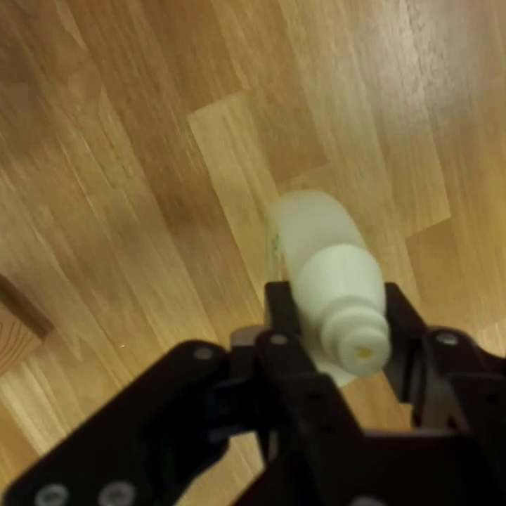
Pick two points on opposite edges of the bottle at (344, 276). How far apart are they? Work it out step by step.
True size ~ 2.8 cm
Edge pixels: (295, 301), (376, 261)
Apparent size = sqrt((376 - 295)**2 + (301 - 261)**2) = 90 px
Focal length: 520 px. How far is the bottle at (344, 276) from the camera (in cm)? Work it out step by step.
Distance from the camera = focal length * true size / apparent size = 520 * 2.8 / 90 = 16.2 cm
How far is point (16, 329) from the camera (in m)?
0.22
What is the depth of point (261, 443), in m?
0.12
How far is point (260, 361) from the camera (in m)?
0.12
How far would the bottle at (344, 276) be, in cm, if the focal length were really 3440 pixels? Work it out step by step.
Distance from the camera = focal length * true size / apparent size = 3440 * 2.8 / 90 = 107.0 cm
